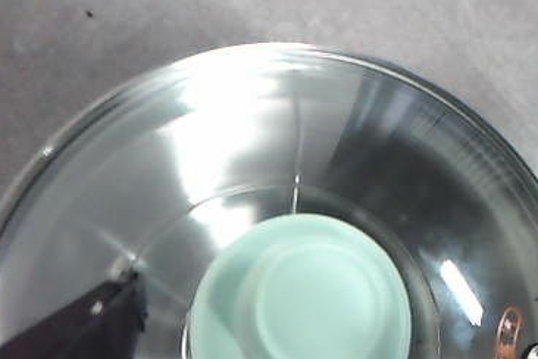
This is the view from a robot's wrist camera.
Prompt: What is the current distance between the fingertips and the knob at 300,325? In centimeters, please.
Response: 1.4 cm

